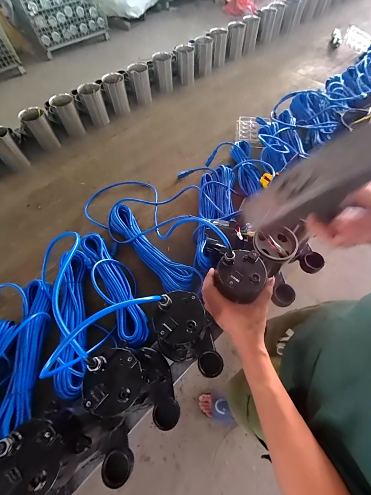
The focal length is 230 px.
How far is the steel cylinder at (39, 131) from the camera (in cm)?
89.2
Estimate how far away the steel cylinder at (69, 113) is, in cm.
93.1
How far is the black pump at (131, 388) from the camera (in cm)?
39.4
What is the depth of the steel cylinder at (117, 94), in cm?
101.1
